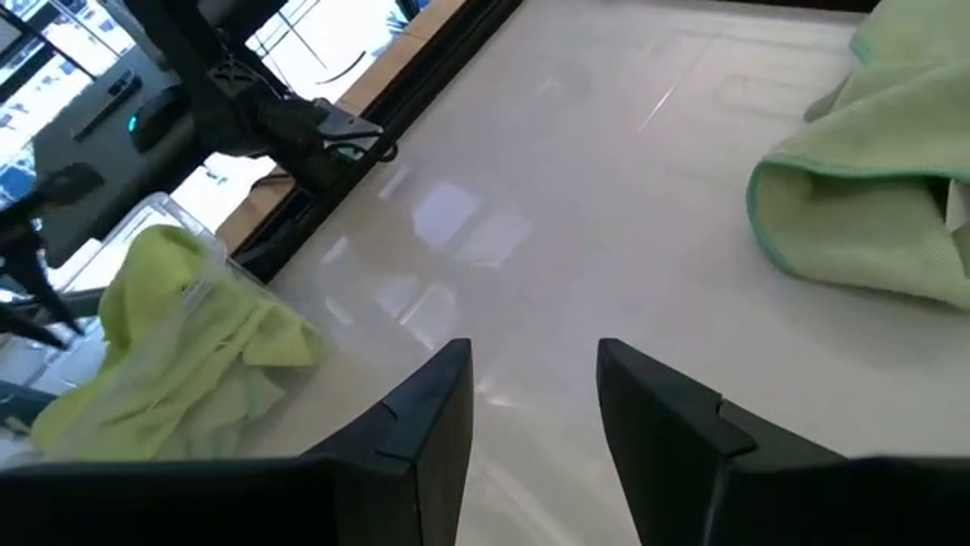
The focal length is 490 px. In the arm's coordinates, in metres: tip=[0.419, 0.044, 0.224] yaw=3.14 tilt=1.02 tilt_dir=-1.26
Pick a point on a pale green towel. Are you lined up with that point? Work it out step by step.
Pale green towel: at (851, 181)
Where the gripper would land if lowered vertically: (696, 507)
Error right in the picture ≈ 0.132 m
Error up in the picture ≈ 0.165 m
Picture right, in the arm's axes = (cos(yaw), sin(yaw)) = (cos(3.14), sin(3.14)) = (-1.000, 0.002)
Picture up, in the arm's axes = (-sin(yaw), cos(yaw)) = (-0.002, -1.000)
Move = error right × picture right + error up × picture up = 0.132 × (-1.000, 0.002) + 0.165 × (-0.002, -1.000) = (-0.132, -0.165) m
Goal = tip + move = (0.419, 0.044) + (-0.132, -0.165) = (0.287, -0.121) m
Distance to move = √((-0.132)² + (-0.165)²) = 0.211 m
Lined up (within 0.02 m)? 0.211 ≥ 0.02, so no
